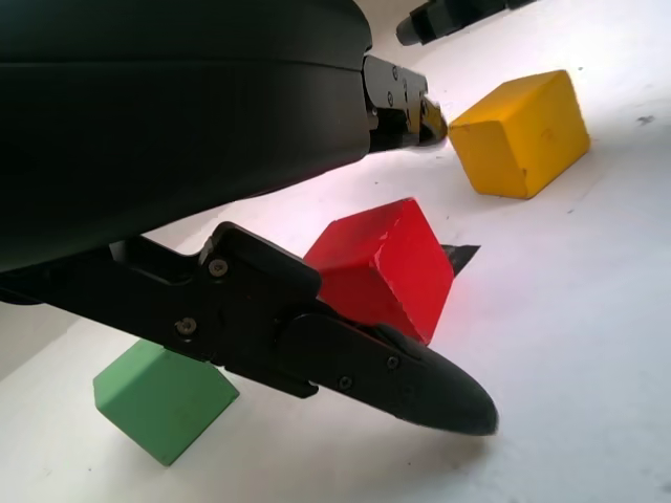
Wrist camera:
[INFO] point (186, 385) depth: 7 inches.
[INFO] point (207, 413) camera depth: 8 inches.
[INFO] sensor-to-point (150, 416) distance: 7 inches.
[INFO] true distance point (150, 416) to point (527, 139): 8 inches.
[INFO] measured distance point (282, 401) to point (186, 385): 2 inches.
[INFO] distance camera to point (135, 381): 7 inches.
[INFO] point (282, 401) depth value: 7 inches.
